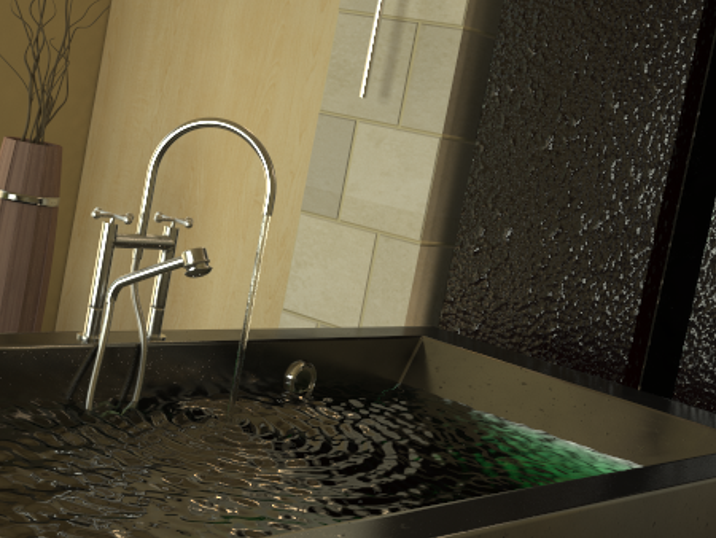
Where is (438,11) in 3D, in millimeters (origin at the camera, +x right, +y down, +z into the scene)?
(228, -731, 4001)

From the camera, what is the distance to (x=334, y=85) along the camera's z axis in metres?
4.23

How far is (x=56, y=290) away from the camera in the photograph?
5449 millimetres

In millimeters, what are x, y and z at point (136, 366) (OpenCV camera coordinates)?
(-433, 191, 2742)

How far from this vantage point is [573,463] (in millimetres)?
2952

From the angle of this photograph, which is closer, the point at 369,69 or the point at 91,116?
the point at 369,69

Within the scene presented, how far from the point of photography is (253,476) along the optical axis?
93.9 inches

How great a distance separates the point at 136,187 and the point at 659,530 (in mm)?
3193

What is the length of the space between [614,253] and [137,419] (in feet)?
5.06

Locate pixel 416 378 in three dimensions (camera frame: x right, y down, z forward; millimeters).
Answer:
(140, 263, 3436)

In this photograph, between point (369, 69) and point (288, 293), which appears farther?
point (288, 293)

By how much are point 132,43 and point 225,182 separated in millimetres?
727

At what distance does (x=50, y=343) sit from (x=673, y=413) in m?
1.37

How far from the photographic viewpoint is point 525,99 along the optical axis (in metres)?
3.84

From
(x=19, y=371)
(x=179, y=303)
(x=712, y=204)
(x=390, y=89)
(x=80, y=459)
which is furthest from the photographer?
(x=179, y=303)

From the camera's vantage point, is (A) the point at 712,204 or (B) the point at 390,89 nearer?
(A) the point at 712,204

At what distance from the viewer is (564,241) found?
3761mm

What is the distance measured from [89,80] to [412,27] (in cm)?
175

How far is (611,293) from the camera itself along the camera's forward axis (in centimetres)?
367

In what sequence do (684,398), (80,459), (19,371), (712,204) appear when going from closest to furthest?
(80,459)
(19,371)
(684,398)
(712,204)

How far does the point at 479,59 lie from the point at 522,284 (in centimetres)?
68

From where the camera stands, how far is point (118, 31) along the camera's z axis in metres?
5.30

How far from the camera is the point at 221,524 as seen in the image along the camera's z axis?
6.89ft
